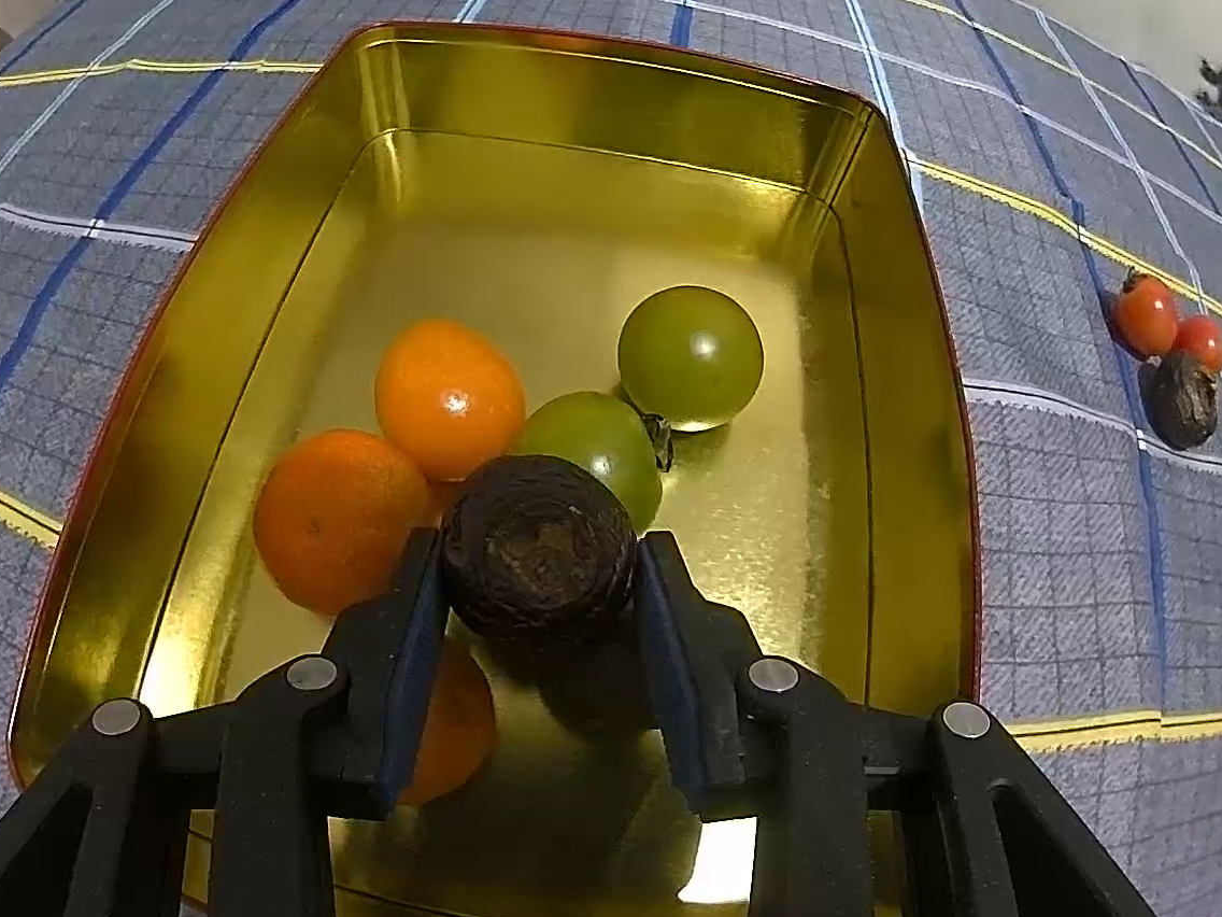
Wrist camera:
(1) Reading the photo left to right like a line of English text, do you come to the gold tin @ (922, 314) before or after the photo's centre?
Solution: after
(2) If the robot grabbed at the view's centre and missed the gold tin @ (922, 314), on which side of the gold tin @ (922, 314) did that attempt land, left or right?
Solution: left
